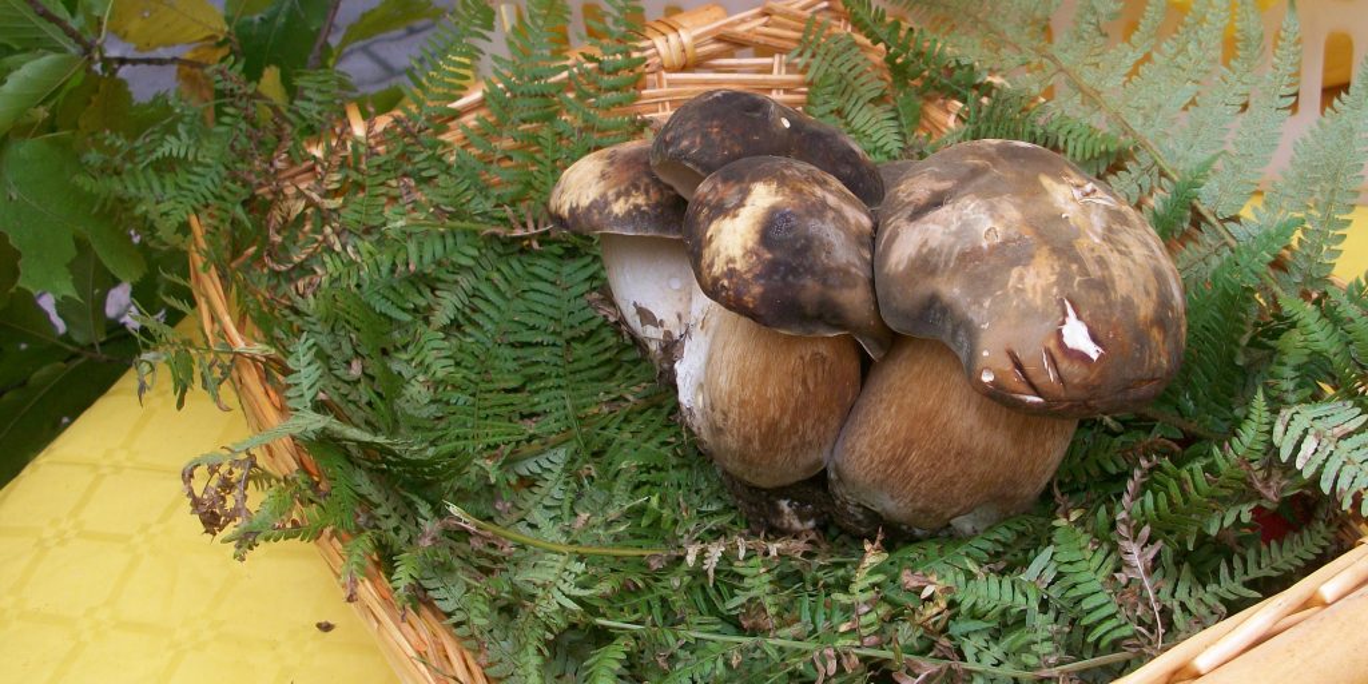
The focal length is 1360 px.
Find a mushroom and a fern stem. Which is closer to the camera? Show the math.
Mushroom: pixel (1007, 333), depth ≈ 42.1 cm
Fern stem: pixel (1116, 119), depth ≈ 59.9 cm
Comparison: 42.1 < 59.9
Answer: mushroom
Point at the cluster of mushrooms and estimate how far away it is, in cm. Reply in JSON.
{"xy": [877, 309], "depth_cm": 46.0}
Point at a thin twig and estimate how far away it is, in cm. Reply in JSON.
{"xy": [150, 62], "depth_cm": 64.6}
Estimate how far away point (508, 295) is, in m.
0.616
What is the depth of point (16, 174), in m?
0.575
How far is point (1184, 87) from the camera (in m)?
0.588
